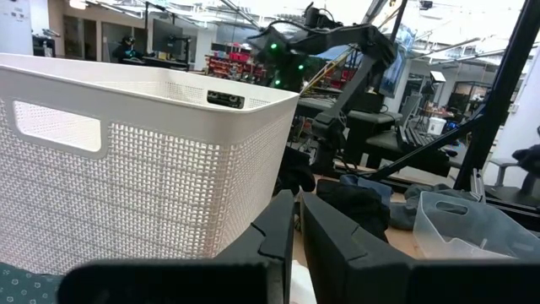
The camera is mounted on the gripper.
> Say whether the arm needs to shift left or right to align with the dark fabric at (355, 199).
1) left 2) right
2
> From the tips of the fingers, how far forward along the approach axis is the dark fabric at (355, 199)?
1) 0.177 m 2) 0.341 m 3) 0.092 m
2
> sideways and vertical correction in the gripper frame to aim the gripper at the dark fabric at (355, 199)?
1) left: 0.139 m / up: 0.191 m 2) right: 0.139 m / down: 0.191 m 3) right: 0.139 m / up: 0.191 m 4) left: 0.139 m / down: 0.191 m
2
